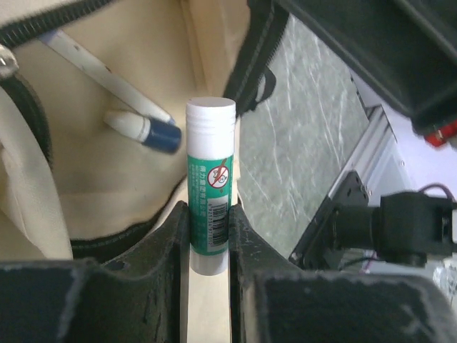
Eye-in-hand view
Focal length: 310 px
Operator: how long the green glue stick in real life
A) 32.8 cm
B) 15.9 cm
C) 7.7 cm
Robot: C
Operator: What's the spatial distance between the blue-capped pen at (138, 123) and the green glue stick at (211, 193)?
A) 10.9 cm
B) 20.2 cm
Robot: A
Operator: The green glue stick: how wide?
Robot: 1.9 cm
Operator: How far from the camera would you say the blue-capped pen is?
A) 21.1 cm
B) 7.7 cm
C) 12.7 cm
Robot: A
